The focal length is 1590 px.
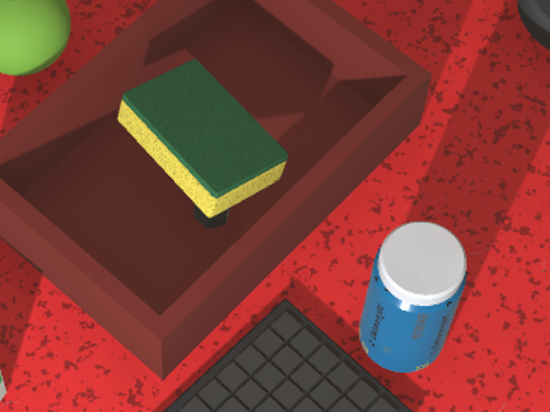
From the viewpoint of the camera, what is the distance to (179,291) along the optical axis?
47.30 inches

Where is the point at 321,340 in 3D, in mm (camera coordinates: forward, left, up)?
(1176, -35, -99)

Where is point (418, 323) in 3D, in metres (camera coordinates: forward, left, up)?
(1.096, -0.098, -0.080)

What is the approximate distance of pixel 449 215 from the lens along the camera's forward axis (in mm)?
1246

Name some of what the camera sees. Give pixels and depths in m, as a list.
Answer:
- jar (412, 296): 1.067 m
- sponge (202, 137): 1.171 m

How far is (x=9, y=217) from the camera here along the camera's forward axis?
1161mm

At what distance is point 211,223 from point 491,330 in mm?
226

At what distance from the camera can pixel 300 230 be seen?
1207 millimetres

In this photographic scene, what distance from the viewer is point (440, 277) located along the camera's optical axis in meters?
1.073

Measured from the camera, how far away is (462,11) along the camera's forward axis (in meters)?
1.337

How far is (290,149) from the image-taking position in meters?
1.264

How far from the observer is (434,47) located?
1.318m
